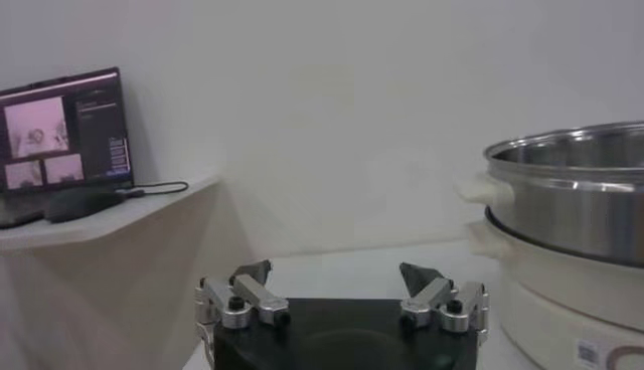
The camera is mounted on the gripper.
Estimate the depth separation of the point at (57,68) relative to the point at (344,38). 10.9cm.
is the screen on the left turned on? Yes, it's showing images.
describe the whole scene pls A black gripper with two metal-linked fingers sits at the bottom center, facing a plain pale wall and a white surface. On the left, a laptop with its screen on and a dark mouse-like object sit on a white shelf. On the right is a round cooker-like appliance with a light base and a stainless steel upper section, partly cut off by the frame.
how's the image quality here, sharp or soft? It's a bit soft and grainy, with fairly dull, flat lighting.
